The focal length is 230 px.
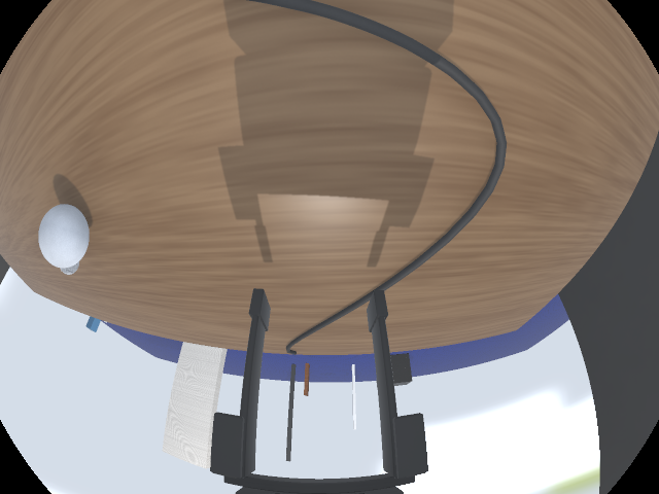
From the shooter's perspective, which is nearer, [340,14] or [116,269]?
[340,14]

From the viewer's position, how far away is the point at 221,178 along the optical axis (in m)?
0.103

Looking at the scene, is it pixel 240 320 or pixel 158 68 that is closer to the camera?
pixel 158 68

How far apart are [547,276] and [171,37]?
34.1 cm

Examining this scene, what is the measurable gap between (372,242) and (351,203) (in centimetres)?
3.1

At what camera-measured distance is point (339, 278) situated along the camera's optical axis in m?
0.162

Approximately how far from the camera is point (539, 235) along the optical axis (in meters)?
0.126

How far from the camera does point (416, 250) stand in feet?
0.460

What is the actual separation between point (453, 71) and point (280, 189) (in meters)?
0.093

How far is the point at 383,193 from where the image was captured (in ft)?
0.361

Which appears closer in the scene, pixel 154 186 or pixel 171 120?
pixel 171 120

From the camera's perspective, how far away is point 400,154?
94 millimetres

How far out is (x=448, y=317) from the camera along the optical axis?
218 mm

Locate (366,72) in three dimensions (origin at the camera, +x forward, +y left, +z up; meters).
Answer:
(0.069, -0.014, 0.065)

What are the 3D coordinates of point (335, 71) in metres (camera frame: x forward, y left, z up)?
(0.069, -0.002, 0.065)

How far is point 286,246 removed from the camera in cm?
13.9

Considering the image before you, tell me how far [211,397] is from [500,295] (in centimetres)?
225.5

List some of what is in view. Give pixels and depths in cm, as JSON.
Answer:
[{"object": "bulb", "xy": [73, 237], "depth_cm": 9.3}]
